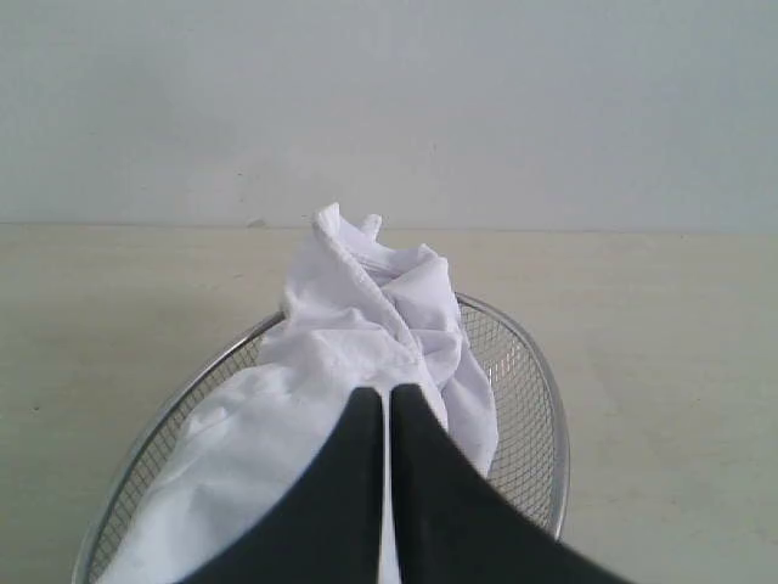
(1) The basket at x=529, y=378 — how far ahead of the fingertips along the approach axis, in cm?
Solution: 28.8
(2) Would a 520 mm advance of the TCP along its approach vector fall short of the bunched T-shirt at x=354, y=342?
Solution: No.
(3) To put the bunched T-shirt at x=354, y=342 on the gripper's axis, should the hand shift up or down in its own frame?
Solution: down
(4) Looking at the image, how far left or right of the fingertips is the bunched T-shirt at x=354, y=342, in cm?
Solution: 1.7 left
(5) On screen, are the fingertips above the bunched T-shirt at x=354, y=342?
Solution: No.
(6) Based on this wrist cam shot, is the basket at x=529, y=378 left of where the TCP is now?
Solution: No.
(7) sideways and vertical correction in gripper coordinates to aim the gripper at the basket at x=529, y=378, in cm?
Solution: 11.0 right, then 16.2 down
